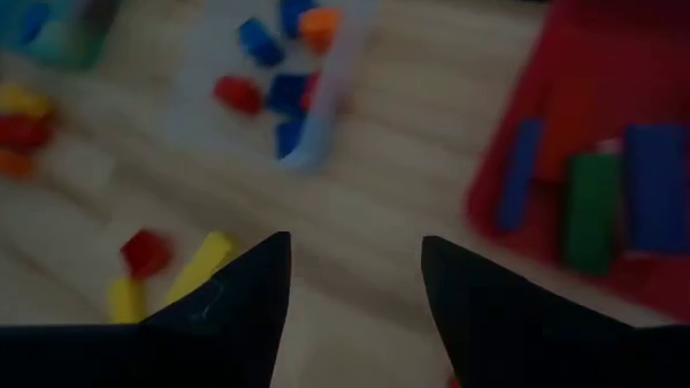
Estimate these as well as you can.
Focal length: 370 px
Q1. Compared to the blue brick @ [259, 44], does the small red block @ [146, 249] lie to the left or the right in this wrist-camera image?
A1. Left

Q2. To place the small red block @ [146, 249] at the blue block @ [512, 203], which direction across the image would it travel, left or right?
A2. Right

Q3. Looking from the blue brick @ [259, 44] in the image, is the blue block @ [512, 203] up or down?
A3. Down

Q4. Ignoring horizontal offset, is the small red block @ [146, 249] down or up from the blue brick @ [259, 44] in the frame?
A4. Down

